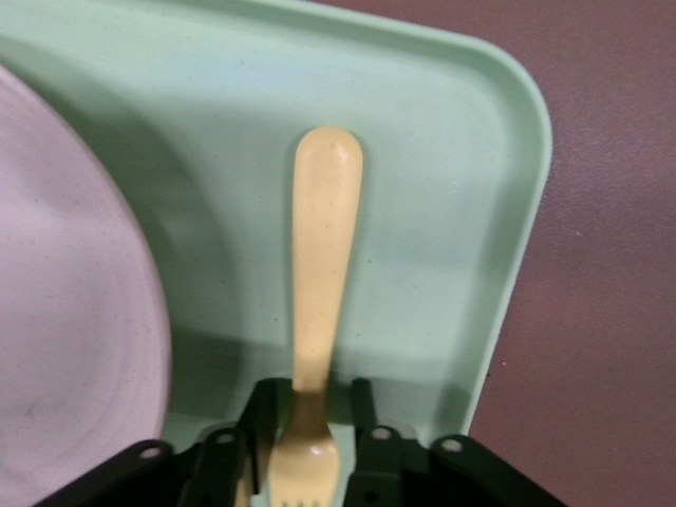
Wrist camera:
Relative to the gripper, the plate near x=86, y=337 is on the left.
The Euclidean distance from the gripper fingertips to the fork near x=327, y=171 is 9.4 cm.
